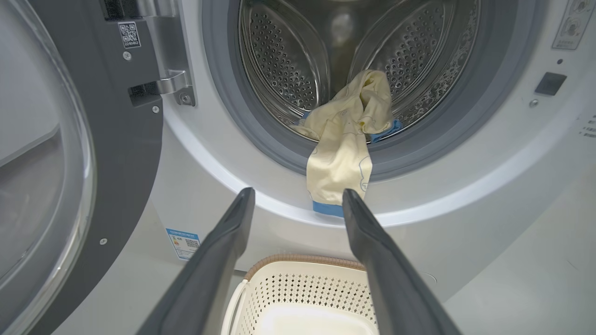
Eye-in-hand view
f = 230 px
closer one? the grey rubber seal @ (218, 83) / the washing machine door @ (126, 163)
the washing machine door
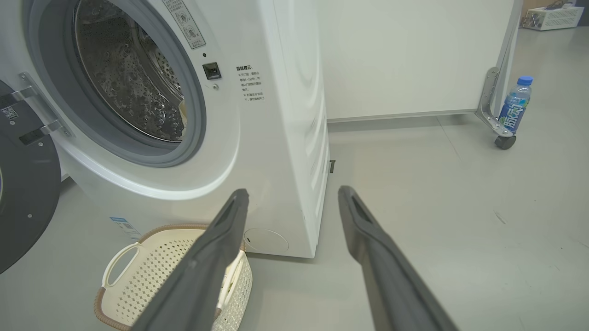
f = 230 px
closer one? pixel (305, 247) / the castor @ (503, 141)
pixel (305, 247)
